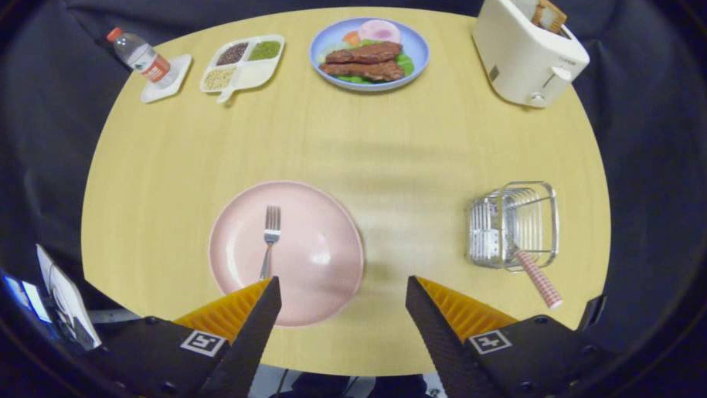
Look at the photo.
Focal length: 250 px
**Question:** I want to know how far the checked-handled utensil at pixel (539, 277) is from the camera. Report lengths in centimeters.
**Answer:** 16.2 centimeters.

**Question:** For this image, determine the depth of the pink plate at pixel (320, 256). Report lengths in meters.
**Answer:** 0.303 meters.

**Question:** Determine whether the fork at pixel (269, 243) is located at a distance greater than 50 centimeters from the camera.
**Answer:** No.

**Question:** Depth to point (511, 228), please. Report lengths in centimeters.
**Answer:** 29.7 centimeters.

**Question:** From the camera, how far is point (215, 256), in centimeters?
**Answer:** 28.9 centimeters.

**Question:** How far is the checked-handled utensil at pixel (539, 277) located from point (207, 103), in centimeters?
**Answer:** 54.9 centimeters.

